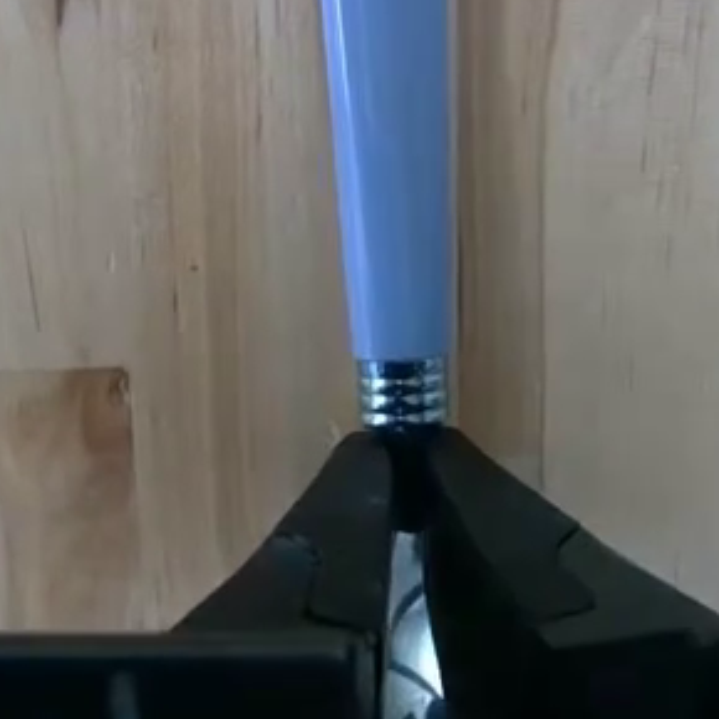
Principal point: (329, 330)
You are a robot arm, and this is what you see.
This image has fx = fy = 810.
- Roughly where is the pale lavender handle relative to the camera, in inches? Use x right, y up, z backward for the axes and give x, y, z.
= 0.3, 0.9, -3.7
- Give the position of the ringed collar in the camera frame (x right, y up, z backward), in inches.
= 0.3, -0.3, -3.9
